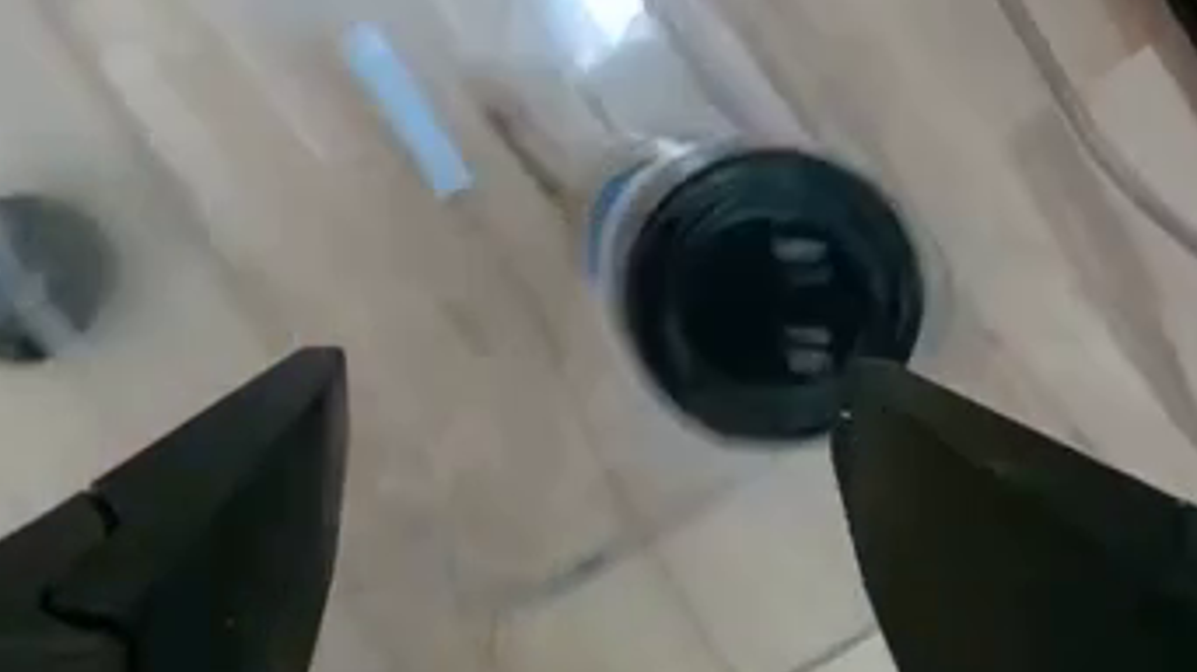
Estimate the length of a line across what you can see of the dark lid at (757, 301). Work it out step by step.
Actual size ≈ 4.2 cm
Endpoints: (662, 389), (877, 193)
Size in the image = √((877 - 662)² + (389 - 193)²) = 291 px
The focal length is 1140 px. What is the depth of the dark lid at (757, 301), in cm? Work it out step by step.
Distance = focal length · actual size / size in the image = 1140 · 4.2 / 291 = 16.5 cm
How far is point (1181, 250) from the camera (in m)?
0.273
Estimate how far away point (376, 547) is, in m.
0.282
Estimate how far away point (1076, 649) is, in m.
0.068
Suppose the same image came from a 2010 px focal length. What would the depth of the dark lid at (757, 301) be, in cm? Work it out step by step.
Distance = focal length · actual size / size in the image = 2010 · 4.2 / 291 = 29.0 cm
